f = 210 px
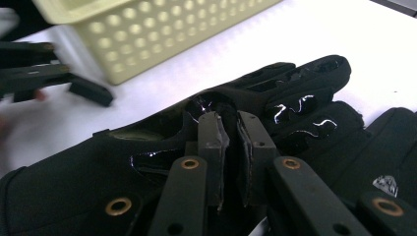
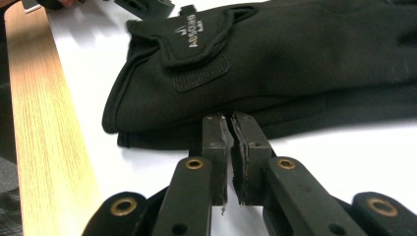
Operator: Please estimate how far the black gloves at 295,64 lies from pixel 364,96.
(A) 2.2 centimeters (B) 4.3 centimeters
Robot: (B)
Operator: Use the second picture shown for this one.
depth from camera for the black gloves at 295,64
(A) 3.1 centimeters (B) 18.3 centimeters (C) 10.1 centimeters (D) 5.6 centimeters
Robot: (C)
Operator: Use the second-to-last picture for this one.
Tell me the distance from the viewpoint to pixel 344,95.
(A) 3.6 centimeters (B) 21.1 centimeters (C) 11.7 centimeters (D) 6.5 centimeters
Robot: (B)
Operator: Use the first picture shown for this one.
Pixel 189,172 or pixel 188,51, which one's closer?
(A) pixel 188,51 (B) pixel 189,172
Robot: (B)
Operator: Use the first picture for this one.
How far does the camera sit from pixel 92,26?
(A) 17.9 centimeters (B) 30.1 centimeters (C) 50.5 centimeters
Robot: (A)
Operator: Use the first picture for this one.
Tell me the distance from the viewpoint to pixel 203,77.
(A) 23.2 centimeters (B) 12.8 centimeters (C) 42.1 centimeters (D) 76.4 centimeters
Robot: (A)
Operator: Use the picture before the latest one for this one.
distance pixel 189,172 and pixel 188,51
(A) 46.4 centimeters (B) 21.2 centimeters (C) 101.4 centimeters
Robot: (B)
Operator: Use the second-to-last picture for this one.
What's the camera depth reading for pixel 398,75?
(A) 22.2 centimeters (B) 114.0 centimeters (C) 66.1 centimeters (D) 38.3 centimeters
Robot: (A)
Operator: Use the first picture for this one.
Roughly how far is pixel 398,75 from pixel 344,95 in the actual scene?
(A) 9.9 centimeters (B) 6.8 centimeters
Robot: (B)
